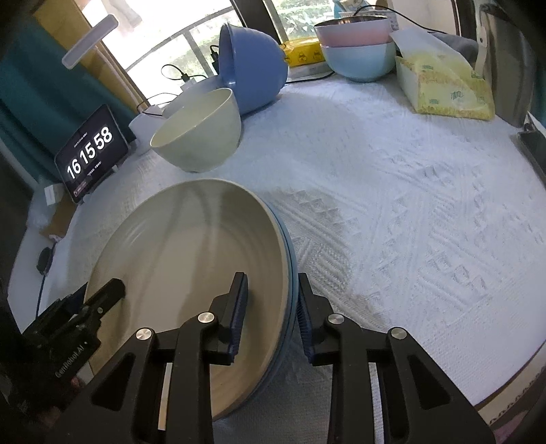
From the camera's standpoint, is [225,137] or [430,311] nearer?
[430,311]

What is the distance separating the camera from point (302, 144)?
207 millimetres

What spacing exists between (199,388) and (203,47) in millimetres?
2119

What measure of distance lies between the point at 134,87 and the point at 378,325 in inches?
25.31

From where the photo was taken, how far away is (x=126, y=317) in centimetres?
14.6

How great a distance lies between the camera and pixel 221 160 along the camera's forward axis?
23.8 centimetres

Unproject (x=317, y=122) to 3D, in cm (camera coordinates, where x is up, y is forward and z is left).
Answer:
(11.8, 22.1, -5.5)

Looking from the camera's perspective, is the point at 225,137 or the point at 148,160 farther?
the point at 148,160

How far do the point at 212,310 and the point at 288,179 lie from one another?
13.5 cm

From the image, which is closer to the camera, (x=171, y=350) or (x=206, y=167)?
(x=171, y=350)

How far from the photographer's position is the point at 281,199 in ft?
0.579

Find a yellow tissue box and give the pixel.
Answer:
(447, 89)

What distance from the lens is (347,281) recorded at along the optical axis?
120 mm

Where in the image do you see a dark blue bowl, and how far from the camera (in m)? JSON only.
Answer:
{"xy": [253, 71], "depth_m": 0.207}

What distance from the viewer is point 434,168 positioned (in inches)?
5.21

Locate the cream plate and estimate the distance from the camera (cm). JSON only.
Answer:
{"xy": [191, 273], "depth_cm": 15.4}

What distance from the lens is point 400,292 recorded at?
10.2 cm

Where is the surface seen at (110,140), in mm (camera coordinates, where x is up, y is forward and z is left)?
(213, 394, 410)

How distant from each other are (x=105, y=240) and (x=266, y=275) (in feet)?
0.988

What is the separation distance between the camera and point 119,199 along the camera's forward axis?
319 millimetres
